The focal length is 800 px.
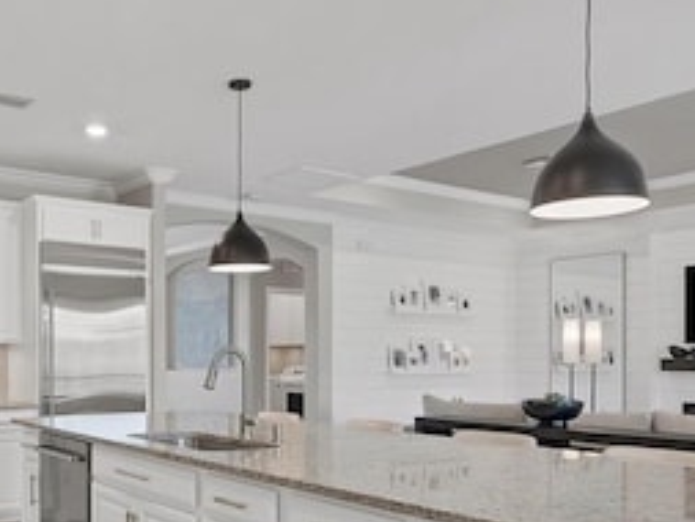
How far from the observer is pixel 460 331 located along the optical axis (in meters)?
9.63

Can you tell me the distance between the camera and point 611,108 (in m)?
5.23

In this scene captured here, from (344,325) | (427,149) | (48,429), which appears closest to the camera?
(48,429)

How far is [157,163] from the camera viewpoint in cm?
595

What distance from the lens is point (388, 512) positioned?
200 cm

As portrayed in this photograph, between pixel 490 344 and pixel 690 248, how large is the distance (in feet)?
7.74

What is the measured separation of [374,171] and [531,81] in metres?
2.18

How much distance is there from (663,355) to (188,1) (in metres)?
6.83

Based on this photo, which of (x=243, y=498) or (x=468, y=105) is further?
(x=468, y=105)

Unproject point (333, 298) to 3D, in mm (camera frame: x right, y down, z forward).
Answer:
(-191, 393, 8298)

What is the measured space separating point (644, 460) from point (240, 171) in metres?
3.81

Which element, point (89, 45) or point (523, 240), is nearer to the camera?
point (89, 45)

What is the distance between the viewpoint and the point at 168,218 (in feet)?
24.1

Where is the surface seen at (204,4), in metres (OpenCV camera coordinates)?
(-0.62, -1.08, 3.43)

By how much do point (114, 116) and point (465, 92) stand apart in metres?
2.05

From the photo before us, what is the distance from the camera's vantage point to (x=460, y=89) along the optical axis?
4.76 meters

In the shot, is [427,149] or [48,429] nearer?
[48,429]

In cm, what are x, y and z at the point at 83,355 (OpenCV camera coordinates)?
(-192, 69, 555)

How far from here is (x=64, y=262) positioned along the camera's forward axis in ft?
18.2

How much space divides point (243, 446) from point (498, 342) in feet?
24.0

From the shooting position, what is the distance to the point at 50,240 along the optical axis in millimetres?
5508

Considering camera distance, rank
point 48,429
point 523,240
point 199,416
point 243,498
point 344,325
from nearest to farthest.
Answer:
point 243,498 → point 48,429 → point 199,416 → point 344,325 → point 523,240

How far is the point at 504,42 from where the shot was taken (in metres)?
4.09
